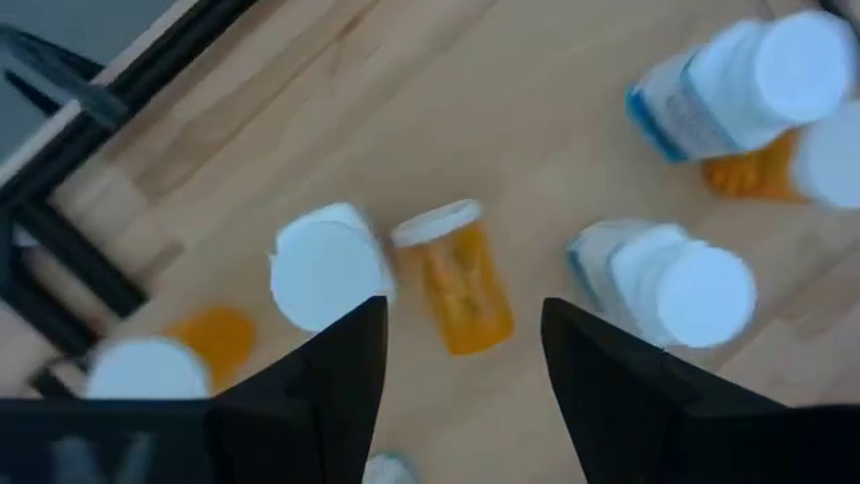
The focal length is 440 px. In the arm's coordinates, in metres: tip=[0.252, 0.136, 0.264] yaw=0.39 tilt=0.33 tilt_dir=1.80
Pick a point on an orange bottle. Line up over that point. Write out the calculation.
Orange bottle: at (440, 235)
Spot straight below the gripper: (445, 282)
Gap right in the picture ≈ -0.002 m
Gap up in the picture ≈ 0.021 m
Picture right, in the arm's axes = (cos(yaw), sin(yaw)) = (cos(0.39), sin(0.39)) = (0.925, 0.380)
Picture up, in the arm's axes = (-sin(yaw), cos(yaw)) = (-0.380, 0.925)
Move = gap right * picture right + gap up * picture up = -0.002 * (0.925, 0.380) + 0.021 * (-0.380, 0.925) = (-0.010, 0.019) m
Target = tip + move = (0.252, 0.136) + (-0.010, 0.019) = (0.242, 0.155) m
Length of the move = sqrt((-0.010)^2 + 0.019^2) = 0.021 m
Lined up before moving (within 0.02 m)? 0.021 >= 0.02, so no
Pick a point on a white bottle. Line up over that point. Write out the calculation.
White bottle: at (757, 82)
Spot straight below the gripper: (445, 282)
Gap right in the picture ≈ 0.110 m
Gap up in the picture ≈ 0.077 m
Picture right, in the arm's axes = (cos(yaw), sin(yaw)) = (cos(0.39), sin(0.39)) = (0.925, 0.380)
Picture up, in the arm's axes = (-sin(yaw), cos(yaw)) = (-0.380, 0.925)
Move = gap right * picture right + gap up * picture up = 0.110 * (0.925, 0.380) + 0.077 * (-0.380, 0.925) = (0.072, 0.113) m
Target = tip + move = (0.252, 0.136) + (0.072, 0.113) = (0.324, 0.249) m
Length of the move = sqrt(0.072^2 + 0.113^2) = 0.134 m
Lined up before moving (within 0.02 m)? 0.134 >= 0.02, so no
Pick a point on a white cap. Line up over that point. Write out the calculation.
White cap: at (151, 369)
Spot straight below the gripper: (445, 282)
Gap right in the picture ≈ -0.116 m
Gap up in the picture ≈ -0.029 m
Picture right, in the arm's axes = (cos(yaw), sin(yaw)) = (cos(0.39), sin(0.39)) = (0.925, 0.380)
Picture up, in the arm's axes = (-sin(yaw), cos(yaw)) = (-0.380, 0.925)
Move = gap right * picture right + gap up * picture up = -0.116 * (0.925, 0.380) + (-0.029) * (-0.380, 0.925) = (-0.096, -0.071) m
Target = tip + move = (0.252, 0.136) + (-0.096, -0.071) = (0.156, 0.065) m
Length of the move = sqrt((-0.096)^2 + (-0.071)^2) = 0.119 m
Lined up before moving (within 0.02 m)? 0.119 >= 0.02, so no
